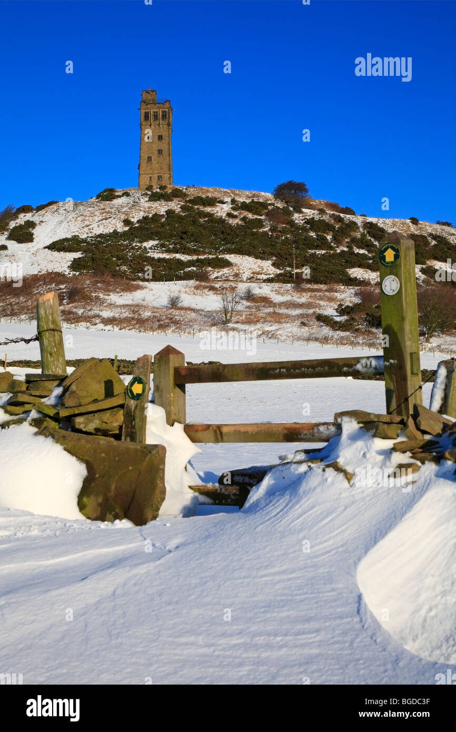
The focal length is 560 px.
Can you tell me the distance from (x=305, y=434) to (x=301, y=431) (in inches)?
1.6

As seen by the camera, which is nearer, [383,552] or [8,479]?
[383,552]

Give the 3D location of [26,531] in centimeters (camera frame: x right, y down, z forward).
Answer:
(-147, 120, 410)

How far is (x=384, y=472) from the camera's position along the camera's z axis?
12.0 ft

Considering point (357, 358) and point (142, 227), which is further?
point (142, 227)

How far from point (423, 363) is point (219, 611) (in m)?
19.2

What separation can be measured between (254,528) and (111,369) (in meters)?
2.87

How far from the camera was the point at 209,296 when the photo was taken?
1400 inches

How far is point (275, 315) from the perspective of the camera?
31.1m

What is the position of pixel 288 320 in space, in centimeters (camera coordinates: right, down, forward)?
(324, -240, 3002)

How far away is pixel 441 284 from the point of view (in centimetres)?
3706

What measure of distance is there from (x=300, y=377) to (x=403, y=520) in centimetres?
198

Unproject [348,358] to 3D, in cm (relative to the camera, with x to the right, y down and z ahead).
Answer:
(105, -7, 493)

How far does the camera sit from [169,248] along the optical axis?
46.8 m

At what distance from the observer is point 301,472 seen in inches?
164

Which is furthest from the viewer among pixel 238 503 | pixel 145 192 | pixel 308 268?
pixel 145 192

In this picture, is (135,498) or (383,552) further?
(135,498)

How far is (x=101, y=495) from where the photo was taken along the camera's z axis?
187 inches

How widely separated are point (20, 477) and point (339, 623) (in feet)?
10.5

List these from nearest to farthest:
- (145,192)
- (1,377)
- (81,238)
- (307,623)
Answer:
(307,623)
(1,377)
(81,238)
(145,192)

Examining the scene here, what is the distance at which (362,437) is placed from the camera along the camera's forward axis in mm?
4137

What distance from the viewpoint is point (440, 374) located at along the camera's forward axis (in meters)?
4.71

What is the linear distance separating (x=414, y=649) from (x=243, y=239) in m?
48.0
